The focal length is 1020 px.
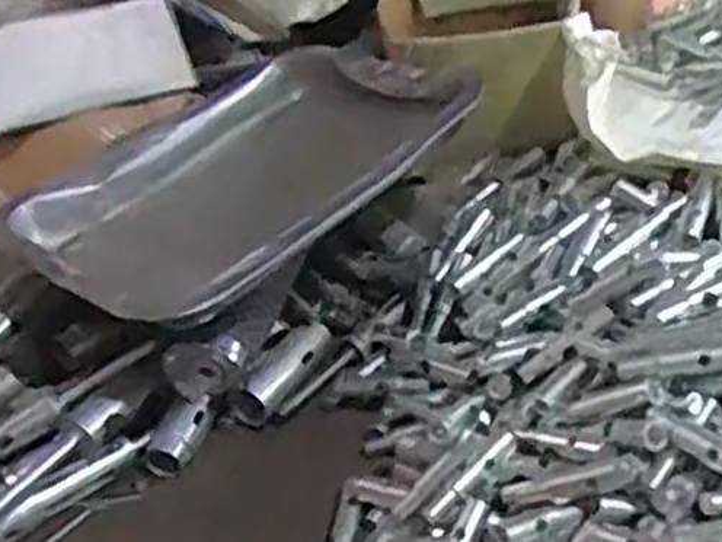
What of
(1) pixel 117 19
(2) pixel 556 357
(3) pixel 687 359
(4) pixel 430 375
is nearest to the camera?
(3) pixel 687 359

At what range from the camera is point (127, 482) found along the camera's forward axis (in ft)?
1.713

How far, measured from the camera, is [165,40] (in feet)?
2.197

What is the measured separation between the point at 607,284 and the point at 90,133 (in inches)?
13.82

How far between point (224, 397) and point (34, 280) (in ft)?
0.438

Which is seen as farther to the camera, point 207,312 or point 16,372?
point 16,372

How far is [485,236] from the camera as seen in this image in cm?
56.7

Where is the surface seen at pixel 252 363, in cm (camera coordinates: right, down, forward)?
(-5.7, 4.9, 54.0)

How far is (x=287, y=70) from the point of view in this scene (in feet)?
2.206

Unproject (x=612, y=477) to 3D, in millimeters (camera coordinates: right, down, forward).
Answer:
(102, 84, 411)

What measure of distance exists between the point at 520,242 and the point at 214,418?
0.188m

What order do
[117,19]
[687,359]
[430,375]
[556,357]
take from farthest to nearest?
1. [117,19]
2. [430,375]
3. [556,357]
4. [687,359]

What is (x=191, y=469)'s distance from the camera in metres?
0.529

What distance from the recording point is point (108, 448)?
0.524 meters

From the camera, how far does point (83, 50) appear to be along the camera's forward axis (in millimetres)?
617

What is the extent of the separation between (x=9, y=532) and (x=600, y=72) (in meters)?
0.387

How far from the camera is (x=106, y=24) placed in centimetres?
62.5

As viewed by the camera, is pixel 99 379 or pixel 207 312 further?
pixel 99 379

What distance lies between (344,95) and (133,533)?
0.310m

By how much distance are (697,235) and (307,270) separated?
22.8cm

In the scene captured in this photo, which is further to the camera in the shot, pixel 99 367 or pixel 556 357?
pixel 99 367

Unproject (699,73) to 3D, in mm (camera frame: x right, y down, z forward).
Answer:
(256, -149, 759)

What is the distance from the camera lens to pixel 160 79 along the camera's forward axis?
67.6 cm
